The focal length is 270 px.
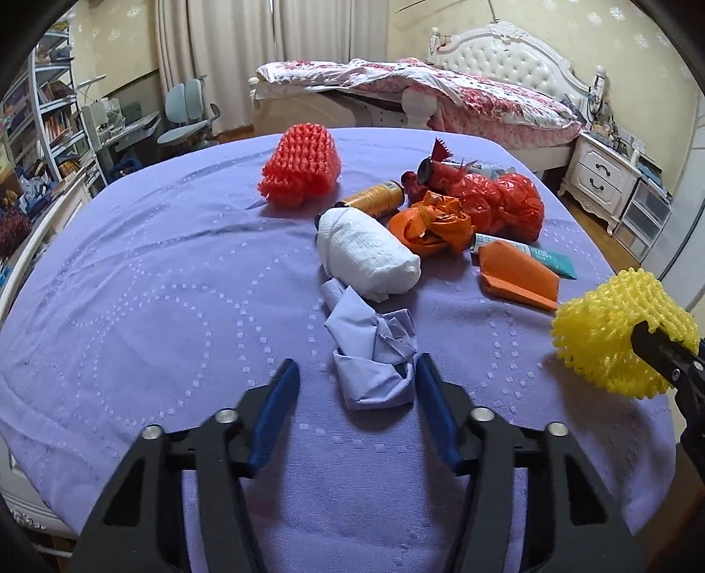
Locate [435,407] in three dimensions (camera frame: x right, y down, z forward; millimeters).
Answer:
(28, 38, 85)

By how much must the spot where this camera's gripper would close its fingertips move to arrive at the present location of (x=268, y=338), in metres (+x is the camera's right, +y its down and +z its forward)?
(-0.044, -0.013, 0.004)

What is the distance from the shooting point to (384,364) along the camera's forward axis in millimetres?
108

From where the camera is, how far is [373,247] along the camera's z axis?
129mm

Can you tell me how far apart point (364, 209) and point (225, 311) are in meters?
0.111

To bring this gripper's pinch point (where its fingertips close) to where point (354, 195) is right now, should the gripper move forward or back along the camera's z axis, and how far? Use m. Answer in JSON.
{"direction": "forward", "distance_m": 0.051}

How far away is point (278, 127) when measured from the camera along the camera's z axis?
1.466 meters

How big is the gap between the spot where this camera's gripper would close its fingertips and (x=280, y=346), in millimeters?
38

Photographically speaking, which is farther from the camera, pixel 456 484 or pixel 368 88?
pixel 368 88

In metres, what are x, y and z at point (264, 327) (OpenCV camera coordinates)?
(-0.048, 0.017, 0.139)

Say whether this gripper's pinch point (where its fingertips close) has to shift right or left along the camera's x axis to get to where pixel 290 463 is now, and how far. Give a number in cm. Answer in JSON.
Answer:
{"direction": "left", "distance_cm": 2.6}

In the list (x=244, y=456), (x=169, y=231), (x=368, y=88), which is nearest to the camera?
(x=244, y=456)

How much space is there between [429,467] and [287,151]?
8.77 inches

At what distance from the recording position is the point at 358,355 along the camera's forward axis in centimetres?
10.9

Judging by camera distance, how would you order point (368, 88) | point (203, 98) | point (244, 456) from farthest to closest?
1. point (203, 98)
2. point (368, 88)
3. point (244, 456)

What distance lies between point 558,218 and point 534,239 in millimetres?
77

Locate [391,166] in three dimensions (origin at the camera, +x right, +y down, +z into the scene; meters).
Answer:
(0.039, -0.137, 0.262)

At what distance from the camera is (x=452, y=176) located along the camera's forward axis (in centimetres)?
18.3

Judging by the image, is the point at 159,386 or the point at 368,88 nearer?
the point at 159,386

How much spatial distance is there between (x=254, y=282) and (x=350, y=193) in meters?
0.119

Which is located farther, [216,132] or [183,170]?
[216,132]

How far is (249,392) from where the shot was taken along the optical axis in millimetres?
89

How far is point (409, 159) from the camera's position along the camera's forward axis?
0.905 ft

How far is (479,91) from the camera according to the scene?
2.099 ft

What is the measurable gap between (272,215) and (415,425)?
0.182m

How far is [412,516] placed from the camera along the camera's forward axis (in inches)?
3.13
